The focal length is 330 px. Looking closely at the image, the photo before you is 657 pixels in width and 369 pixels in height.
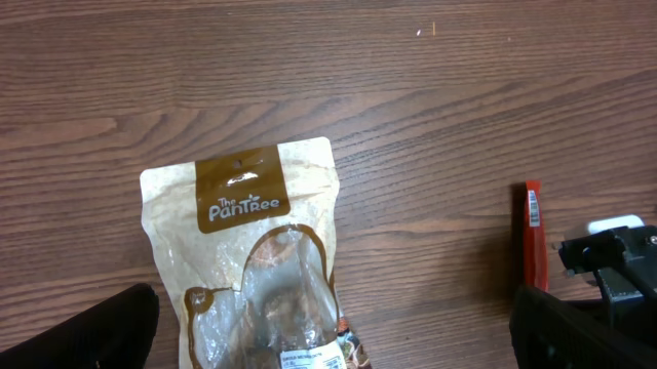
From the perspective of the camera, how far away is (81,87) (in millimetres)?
269

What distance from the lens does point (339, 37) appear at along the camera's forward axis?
306mm

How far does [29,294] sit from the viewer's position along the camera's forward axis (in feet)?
0.823

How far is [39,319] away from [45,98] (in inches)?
6.76

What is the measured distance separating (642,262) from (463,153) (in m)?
0.153

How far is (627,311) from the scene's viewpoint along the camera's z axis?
0.193 metres

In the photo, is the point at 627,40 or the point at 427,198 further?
the point at 627,40

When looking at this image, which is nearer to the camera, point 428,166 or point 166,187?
point 166,187

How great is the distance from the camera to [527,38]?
336 mm

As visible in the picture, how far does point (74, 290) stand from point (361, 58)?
30.6 cm

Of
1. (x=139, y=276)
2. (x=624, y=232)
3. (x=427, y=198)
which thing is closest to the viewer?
(x=624, y=232)

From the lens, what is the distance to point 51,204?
0.258 metres

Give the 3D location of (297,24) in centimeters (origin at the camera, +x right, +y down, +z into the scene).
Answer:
(-3.0, -14.6, 30.1)

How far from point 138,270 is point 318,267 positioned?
144 mm

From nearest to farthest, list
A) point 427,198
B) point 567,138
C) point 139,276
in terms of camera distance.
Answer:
point 139,276, point 427,198, point 567,138

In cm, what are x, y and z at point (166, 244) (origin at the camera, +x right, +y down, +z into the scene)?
(-12.5, 4.5, 25.5)

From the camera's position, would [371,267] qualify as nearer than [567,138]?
Yes

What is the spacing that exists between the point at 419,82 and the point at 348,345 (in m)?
0.241

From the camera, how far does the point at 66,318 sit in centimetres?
25.4

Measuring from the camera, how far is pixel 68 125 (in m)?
0.265

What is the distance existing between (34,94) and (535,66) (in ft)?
1.483

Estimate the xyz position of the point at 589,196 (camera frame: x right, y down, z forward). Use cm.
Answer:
(26.2, 1.1, 33.3)

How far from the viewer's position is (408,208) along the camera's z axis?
0.302 meters
